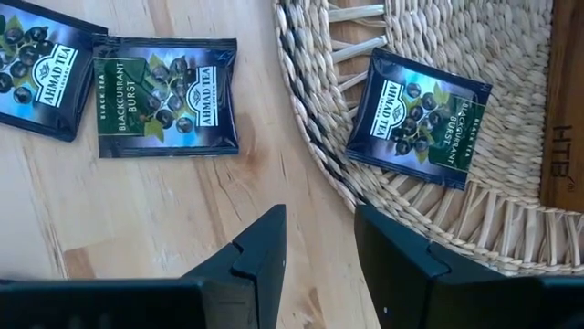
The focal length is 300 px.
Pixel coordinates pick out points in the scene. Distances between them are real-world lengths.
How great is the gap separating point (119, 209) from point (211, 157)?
0.06m

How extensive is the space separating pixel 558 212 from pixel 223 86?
0.22 metres

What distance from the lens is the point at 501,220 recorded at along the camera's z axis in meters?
0.18

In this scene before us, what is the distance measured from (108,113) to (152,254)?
8.0cm

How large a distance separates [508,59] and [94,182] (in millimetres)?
253

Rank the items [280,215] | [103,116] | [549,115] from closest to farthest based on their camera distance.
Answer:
[280,215] → [103,116] → [549,115]

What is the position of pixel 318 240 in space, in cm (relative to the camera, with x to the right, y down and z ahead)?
(1.2, 4.4, 17.4)

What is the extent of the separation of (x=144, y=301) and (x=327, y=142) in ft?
0.47

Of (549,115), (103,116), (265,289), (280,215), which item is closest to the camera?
(265,289)

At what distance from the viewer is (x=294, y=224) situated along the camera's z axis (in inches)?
6.80

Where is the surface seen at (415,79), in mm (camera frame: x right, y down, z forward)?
(67, -49, 169)

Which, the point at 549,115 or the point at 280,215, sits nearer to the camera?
the point at 280,215

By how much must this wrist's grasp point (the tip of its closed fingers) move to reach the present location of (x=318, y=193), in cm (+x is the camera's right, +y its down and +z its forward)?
(0.1, -0.2, 6.5)

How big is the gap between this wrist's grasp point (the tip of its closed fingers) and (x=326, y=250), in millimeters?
73

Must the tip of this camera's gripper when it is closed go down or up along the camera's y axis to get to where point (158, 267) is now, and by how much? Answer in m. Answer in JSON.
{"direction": "down", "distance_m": 0.038}

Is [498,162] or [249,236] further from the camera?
[498,162]

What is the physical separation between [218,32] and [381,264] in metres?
0.15

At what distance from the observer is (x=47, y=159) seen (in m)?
0.16

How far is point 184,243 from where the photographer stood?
0.544ft

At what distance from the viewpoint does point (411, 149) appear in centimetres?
17.0

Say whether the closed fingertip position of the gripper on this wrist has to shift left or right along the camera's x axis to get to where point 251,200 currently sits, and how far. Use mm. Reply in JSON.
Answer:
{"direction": "left", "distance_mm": 37}

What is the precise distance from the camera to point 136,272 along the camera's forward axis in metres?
0.16

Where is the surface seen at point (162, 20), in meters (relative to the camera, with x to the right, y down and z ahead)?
(-0.075, -0.080, 0.163)

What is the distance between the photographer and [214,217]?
0.17 meters

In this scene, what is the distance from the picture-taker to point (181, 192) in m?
0.17

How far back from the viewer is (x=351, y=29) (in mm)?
174

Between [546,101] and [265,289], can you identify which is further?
[546,101]
